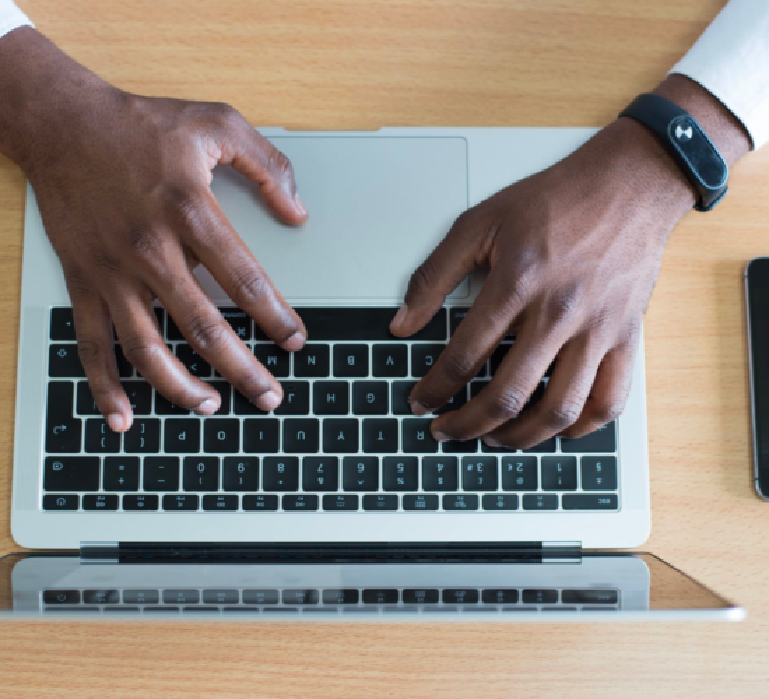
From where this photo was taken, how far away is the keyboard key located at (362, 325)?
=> Estimated at 43.1cm.
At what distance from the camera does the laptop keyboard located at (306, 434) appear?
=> It's 42.7cm away.
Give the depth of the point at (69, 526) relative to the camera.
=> 42.5cm, roughly.
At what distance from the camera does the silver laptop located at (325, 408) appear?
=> Roughly 42.8cm.
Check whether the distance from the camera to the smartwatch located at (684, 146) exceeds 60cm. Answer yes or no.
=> No.
